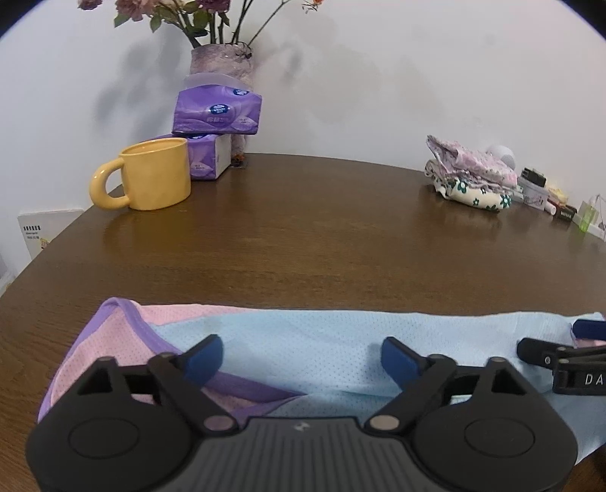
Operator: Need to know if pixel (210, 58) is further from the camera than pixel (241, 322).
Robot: yep
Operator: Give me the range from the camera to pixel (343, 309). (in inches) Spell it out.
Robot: eight inches
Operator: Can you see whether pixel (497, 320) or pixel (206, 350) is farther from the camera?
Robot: pixel (497, 320)
